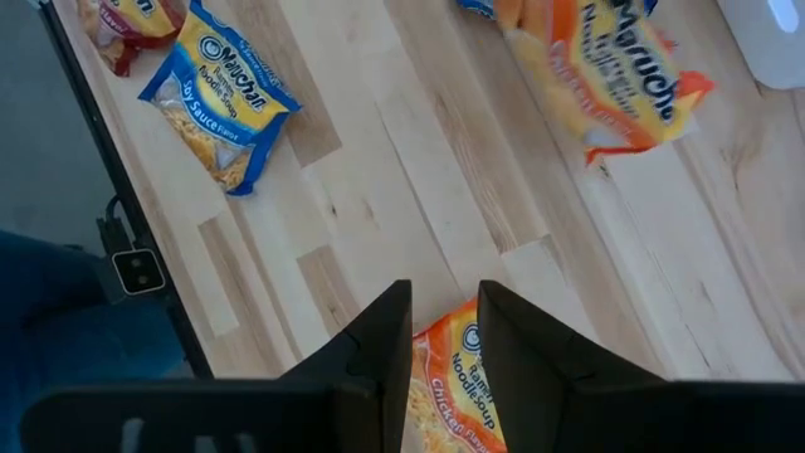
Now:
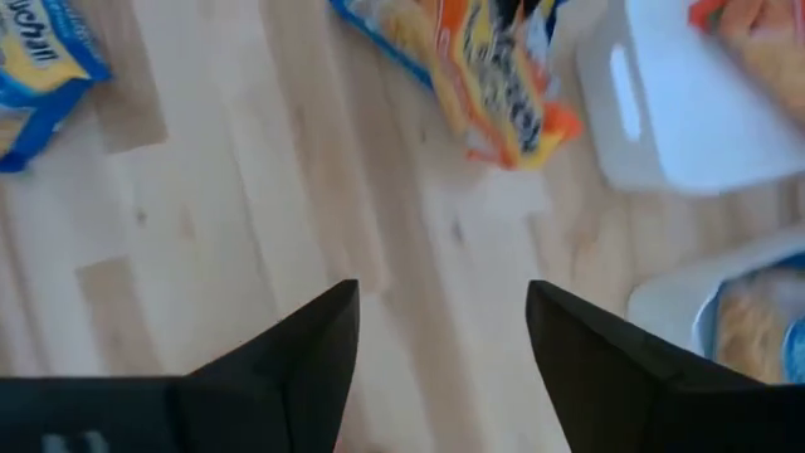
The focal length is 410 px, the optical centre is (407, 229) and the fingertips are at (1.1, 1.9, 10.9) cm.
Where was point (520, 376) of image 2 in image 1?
[702, 293]
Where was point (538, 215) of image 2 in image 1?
[686, 137]
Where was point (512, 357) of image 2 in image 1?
[691, 273]
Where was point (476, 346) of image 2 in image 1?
[641, 272]
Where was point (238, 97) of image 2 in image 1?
[388, 98]
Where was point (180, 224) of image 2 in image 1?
[363, 212]
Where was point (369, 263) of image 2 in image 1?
[523, 214]
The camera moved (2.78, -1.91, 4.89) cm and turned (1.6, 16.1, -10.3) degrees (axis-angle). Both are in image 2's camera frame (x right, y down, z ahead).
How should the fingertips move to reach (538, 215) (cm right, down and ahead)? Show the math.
In image 1: (686, 137)
Lens distortion: small
Corrected for the turn = (686, 137) rotated by (-1.6, -16.1, 10.3) degrees = (550, 195)
Parallax in y = 195 - 215 = -20 px
Pixels from centre = 195 - 229 = -34 px
Depth = (focal length · move down - pixels from centre · move ahead) / parallax = (410 · (-1.91) - (-34) · 4.89) / (-20) = (-783.1 - (-166.26)) / (-20) = -616.84 / (-20) = 30.8 cm
Right of the camera = (x - centre x) · depth / focal length = (538 - 407) · 30.8 / 410 = 9.8 cm
Down from the camera = (y - centre y) · depth / focal length = (215 - 229) · 30.8 / 410 = -1.1 cm
From the fingertips = (right, down, depth) - fingertips = (9.8, -1.1, 30.8) - (1.1, 1.9, 10.9) = (8.7, -3.0, 19.9) cm
Between the fingers? no
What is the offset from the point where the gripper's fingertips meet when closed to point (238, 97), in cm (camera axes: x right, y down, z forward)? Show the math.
In image 1: (388, 98)
Lens distortion: small
Corrected for the turn = (388, 98) rotated by (-1.6, -16.1, 10.3) degrees = (294, 93)
Parallax in x = 294 - 238 = 56 px
Pixels from centre = 294 - 407 = -113 px
Depth = (focal length · move right - pixels from centre · move ahead) / parallax = (410 · 2.78 - (-113) · 4.89) / 56 = (1139.8 - (-552.57)) / 56 = 1692.37 / 56 = 30.2 cm
Right of the camera ≈ -12.6 cm
Down from the camera ≈ -9.8 cm
From the fingertips = (right, down, depth) - fingertips = (-12.6, -9.8, 30.2) - (1.1, 1.9, 10.9) = (-13.7, -11.7, 19.3) cm
Between the fingers? no
